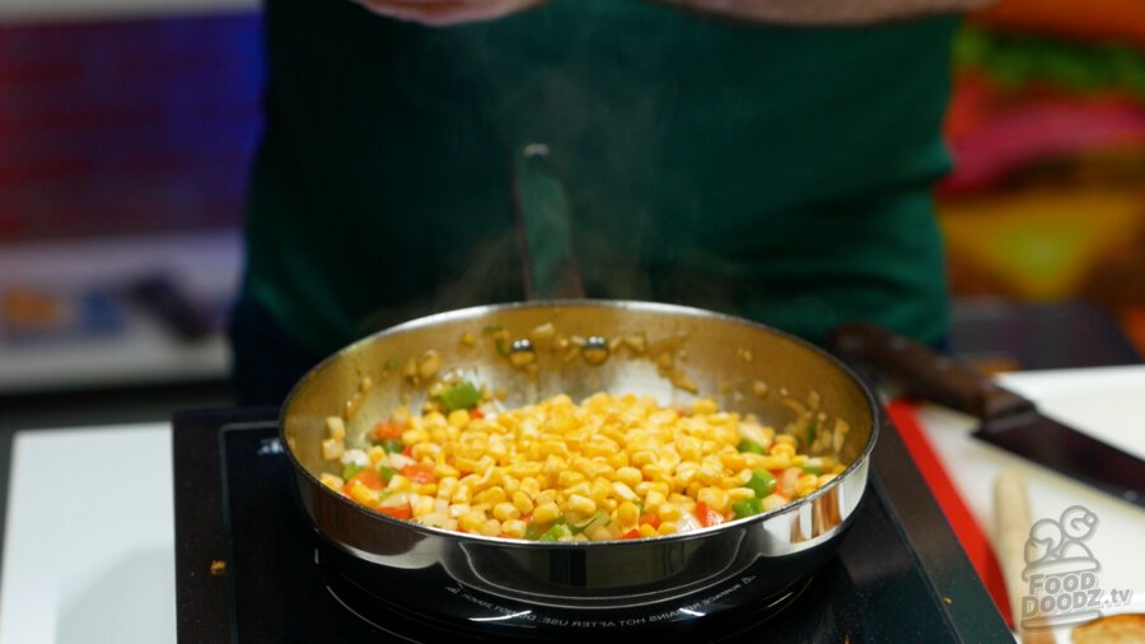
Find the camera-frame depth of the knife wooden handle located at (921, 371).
1006 mm
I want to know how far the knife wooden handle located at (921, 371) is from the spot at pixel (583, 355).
189 mm
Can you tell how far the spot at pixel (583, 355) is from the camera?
926 mm
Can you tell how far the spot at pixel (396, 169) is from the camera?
1101 mm
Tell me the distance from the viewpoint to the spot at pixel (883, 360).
1023 mm
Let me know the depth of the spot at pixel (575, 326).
909 mm
